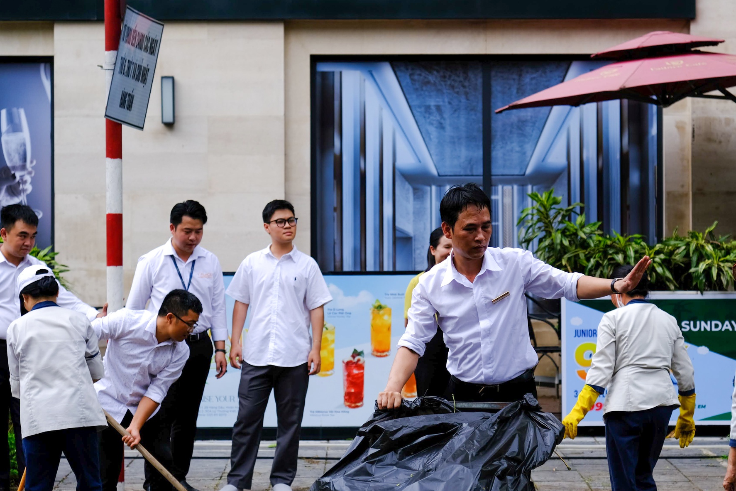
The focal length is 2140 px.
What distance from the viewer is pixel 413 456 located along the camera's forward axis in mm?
8729

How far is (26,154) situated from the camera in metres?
24.4

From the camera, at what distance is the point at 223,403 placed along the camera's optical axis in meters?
20.7

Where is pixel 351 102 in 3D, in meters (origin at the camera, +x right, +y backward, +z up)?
(-0.19, -24.50, 1.63)

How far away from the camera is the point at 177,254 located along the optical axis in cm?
1575

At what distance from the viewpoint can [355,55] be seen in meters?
24.2

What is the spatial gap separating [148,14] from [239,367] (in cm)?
831

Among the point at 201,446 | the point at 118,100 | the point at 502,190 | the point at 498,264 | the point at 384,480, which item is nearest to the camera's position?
the point at 384,480

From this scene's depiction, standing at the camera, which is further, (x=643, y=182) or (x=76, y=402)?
(x=643, y=182)

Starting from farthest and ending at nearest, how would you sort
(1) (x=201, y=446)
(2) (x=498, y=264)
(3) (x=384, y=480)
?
(1) (x=201, y=446), (2) (x=498, y=264), (3) (x=384, y=480)

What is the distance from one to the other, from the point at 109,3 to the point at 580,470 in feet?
19.9

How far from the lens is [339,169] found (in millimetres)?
24645

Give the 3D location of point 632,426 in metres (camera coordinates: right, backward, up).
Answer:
(1.57, -12.64, -1.07)

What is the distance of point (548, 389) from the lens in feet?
69.2

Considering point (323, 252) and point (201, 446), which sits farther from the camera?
point (323, 252)

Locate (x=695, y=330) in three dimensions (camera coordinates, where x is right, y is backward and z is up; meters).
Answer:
(3.11, -20.29, -0.81)

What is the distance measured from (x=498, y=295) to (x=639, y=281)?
806mm

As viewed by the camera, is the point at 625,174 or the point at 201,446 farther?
the point at 625,174

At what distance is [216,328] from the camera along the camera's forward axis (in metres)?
16.0

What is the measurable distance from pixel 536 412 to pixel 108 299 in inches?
254

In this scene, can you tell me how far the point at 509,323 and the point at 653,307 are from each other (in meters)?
2.83

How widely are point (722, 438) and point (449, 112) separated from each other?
5.67m

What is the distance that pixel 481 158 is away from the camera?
964 inches
